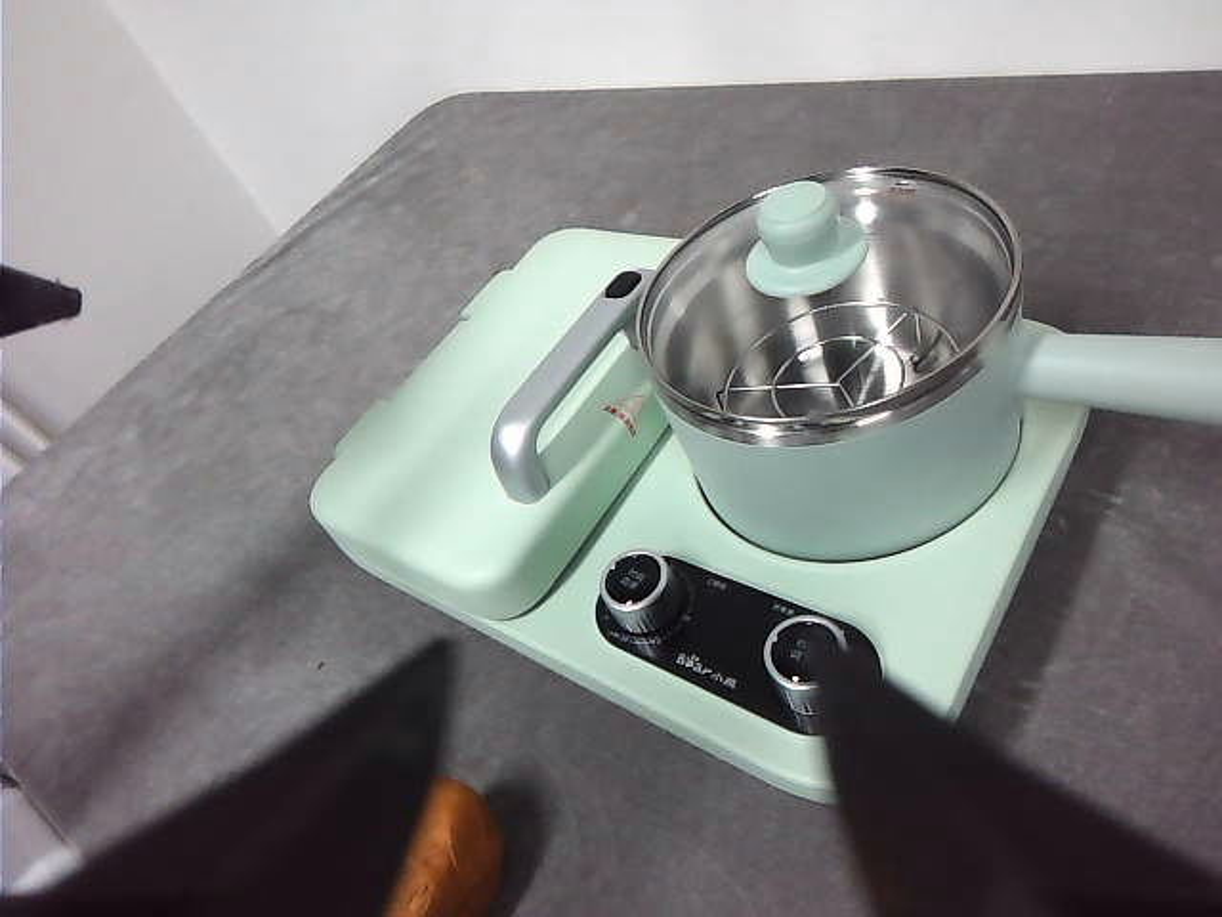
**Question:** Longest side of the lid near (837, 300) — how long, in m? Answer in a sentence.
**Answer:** Lengthwise, the lid near (837, 300) comes in at around 0.151 metres.

